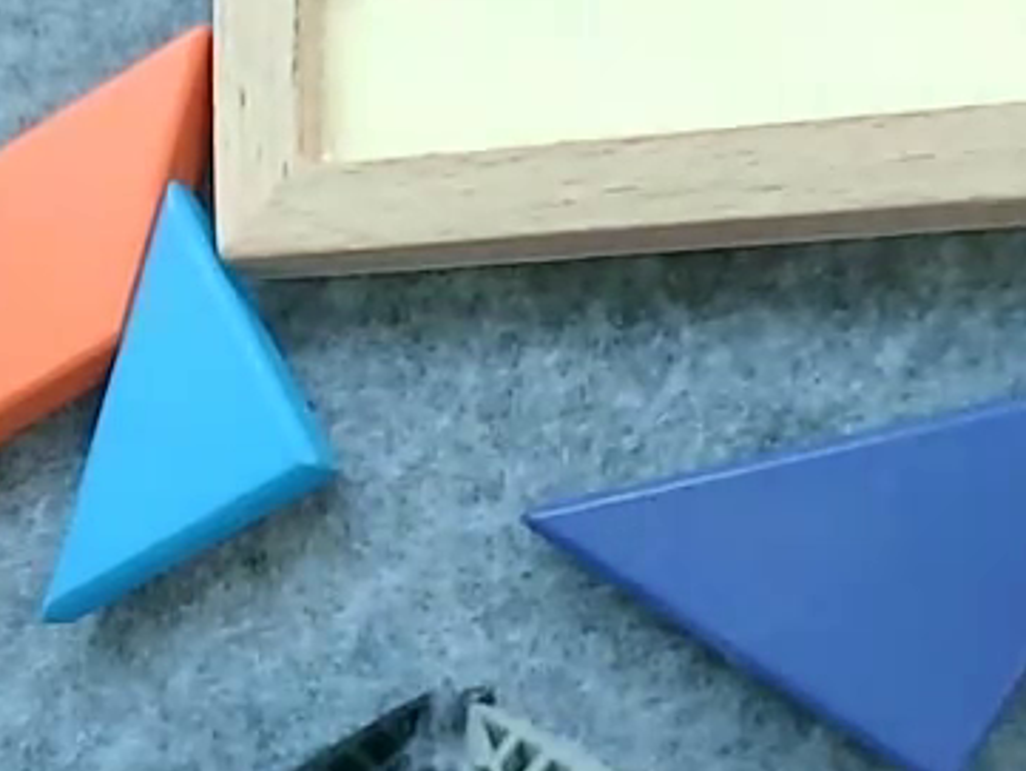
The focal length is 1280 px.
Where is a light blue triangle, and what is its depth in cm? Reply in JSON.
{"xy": [208, 439], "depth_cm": 13.2}
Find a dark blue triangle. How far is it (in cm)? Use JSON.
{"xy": [891, 573], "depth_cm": 11.9}
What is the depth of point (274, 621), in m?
0.14
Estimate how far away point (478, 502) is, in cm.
13.6
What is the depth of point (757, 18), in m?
0.13
